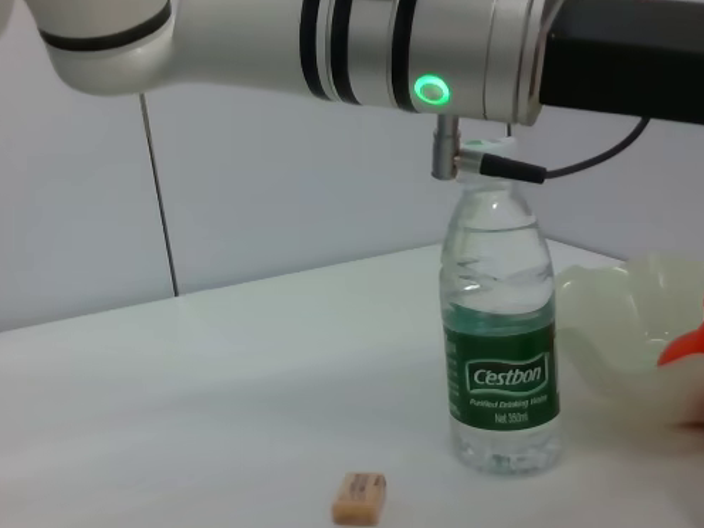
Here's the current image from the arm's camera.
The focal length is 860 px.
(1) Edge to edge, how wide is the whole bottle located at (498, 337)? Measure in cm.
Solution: 5.8 cm
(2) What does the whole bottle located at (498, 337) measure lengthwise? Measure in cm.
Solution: 15.5 cm
